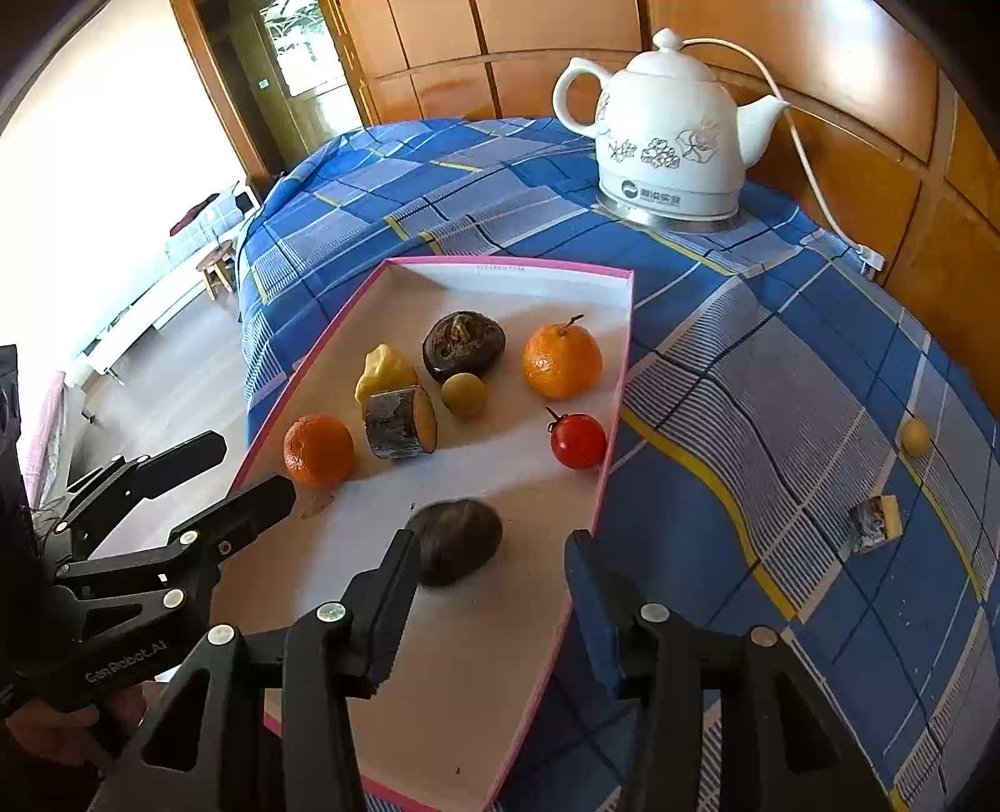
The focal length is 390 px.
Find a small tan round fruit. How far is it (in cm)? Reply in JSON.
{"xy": [463, 393], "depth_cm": 19.8}
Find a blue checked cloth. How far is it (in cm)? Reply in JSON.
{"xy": [779, 373], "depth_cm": 19.0}
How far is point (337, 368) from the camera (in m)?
0.246
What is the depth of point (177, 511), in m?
0.930
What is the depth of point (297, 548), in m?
0.188
